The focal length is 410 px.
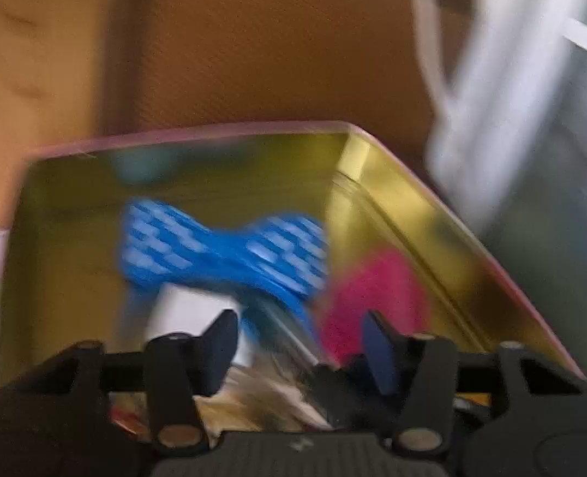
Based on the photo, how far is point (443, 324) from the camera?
0.290 meters

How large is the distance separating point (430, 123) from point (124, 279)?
399mm

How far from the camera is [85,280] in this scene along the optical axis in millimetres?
257

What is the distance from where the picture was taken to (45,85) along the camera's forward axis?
0.263 metres

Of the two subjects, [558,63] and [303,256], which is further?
[558,63]

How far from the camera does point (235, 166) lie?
0.369 metres

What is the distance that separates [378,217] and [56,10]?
0.328 m

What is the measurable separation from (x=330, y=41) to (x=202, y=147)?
14.8cm

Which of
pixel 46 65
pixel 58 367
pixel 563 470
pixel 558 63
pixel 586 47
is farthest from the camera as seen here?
pixel 558 63

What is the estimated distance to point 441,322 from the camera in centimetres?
29.2

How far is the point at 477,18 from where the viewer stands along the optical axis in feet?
1.253

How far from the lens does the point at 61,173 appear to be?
11.40 inches

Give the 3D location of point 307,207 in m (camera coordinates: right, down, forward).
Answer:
(0.013, -0.028, 0.365)

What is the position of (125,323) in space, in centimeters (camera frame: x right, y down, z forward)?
(-10.6, 5.4, 23.8)

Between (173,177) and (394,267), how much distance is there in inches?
8.02

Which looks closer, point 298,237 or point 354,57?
point 298,237

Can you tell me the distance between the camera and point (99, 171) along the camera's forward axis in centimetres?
30.8

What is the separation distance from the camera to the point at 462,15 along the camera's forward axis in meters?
0.376

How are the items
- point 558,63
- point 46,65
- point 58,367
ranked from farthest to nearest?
1. point 558,63
2. point 46,65
3. point 58,367

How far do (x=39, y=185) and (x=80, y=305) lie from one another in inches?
4.34

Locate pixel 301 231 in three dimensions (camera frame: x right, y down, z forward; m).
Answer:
(0.006, -0.005, 0.313)

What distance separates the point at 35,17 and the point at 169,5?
0.104 meters

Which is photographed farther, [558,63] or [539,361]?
[558,63]
